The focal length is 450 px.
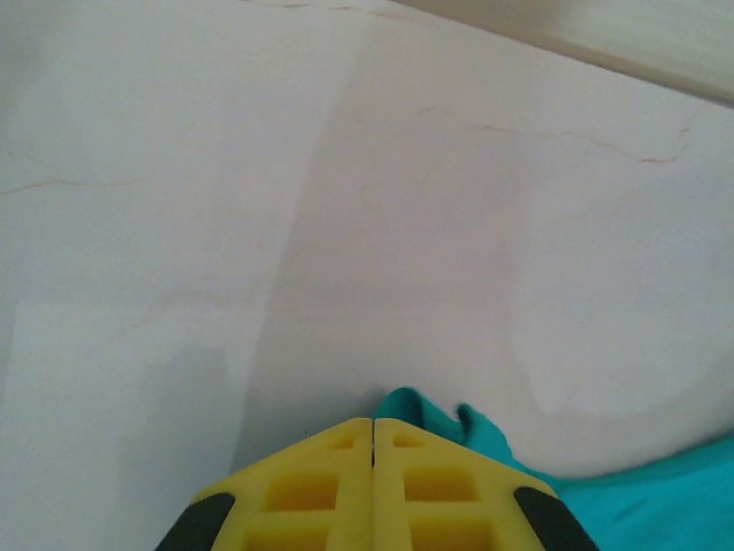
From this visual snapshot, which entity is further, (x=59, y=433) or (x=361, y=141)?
(x=361, y=141)

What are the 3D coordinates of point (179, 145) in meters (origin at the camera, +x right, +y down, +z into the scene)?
(-0.084, -0.058, 0.200)

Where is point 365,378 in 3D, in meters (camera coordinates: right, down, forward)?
(-0.001, 0.048, 0.211)

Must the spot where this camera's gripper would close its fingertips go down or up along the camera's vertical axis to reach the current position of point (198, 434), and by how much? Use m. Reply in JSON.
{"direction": "down", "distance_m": 0.029}

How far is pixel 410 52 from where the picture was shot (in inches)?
10.15

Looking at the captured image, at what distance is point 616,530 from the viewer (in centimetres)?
24.3

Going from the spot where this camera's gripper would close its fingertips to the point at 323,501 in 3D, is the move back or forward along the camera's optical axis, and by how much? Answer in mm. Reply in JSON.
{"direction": "back", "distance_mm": 19}

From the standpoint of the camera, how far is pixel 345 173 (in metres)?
0.228

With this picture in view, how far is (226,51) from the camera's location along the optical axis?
8.55 inches

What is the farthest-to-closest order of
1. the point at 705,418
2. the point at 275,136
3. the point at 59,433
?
the point at 705,418, the point at 275,136, the point at 59,433

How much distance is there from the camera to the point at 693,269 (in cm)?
31.3

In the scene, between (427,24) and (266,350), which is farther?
(427,24)

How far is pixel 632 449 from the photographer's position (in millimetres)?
261

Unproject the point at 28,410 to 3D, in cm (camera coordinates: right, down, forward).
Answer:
(-12.3, 4.9, 16.2)

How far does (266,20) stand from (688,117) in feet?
1.055

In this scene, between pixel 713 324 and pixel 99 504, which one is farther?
pixel 713 324

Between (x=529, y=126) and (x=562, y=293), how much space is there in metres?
0.106

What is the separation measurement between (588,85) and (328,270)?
23.5cm

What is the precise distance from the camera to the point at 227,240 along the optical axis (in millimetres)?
200

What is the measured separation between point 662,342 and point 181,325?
0.286 m

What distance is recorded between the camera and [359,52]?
0.245m

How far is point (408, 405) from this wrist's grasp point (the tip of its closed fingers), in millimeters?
115

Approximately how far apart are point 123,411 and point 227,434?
0.134 ft

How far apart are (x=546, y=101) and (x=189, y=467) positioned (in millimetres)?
289

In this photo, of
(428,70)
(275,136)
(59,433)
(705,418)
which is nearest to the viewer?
(59,433)

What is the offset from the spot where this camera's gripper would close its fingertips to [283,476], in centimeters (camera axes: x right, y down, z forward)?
(-1.5, -0.2, -2.0)

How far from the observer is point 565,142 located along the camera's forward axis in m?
0.290
